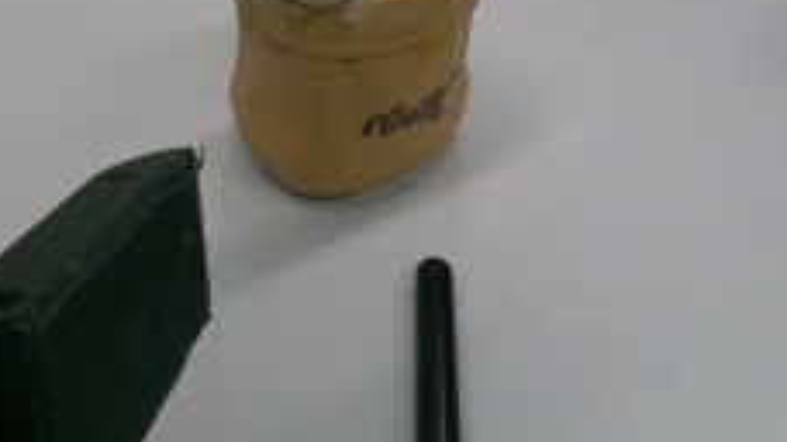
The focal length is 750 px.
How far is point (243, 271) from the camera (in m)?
0.236
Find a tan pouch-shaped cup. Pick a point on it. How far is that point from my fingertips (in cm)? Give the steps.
Where the fingertips would meet: pixel (496, 191), depth ≈ 11.4 cm
Tan pouch-shaped cup: pixel (350, 46), depth ≈ 22.0 cm
Forward = object depth - fingertip depth = 22.0 - 11.4 = 10.6 cm
Right of the fingertips ≈ -3.4 cm
Down from the fingertips ≈ -3.5 cm
Straight-line distance = √(forward² + right² + down²) = √(10.6² + (-3.4)² + (-3.5)²) = 11.7 cm
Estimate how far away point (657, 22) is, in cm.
36.2
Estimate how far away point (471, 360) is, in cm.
21.8
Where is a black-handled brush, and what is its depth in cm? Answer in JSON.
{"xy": [436, 395], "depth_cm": 19.9}
